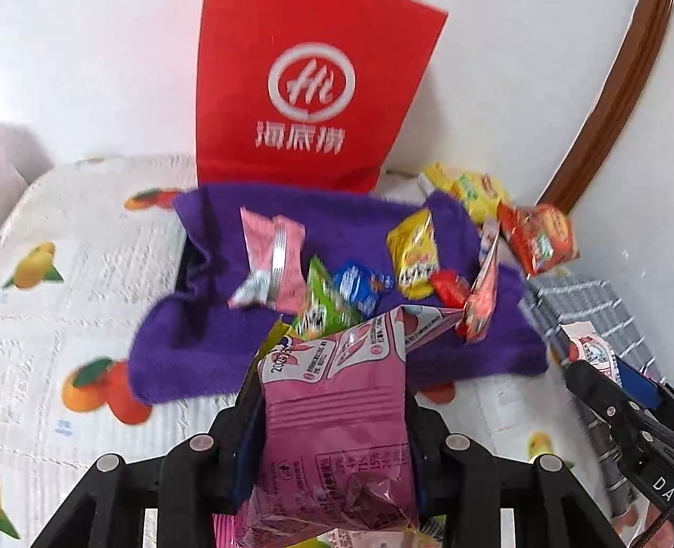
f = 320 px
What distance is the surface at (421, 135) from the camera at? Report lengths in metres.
0.476 m
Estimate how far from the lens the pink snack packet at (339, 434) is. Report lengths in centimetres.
7.5 cm
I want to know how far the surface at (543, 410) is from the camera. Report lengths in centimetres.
26.0 cm
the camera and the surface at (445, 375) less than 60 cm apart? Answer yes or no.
yes
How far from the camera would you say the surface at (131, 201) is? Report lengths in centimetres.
32.2 cm
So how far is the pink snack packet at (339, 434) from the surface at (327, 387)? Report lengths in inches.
0.6 in
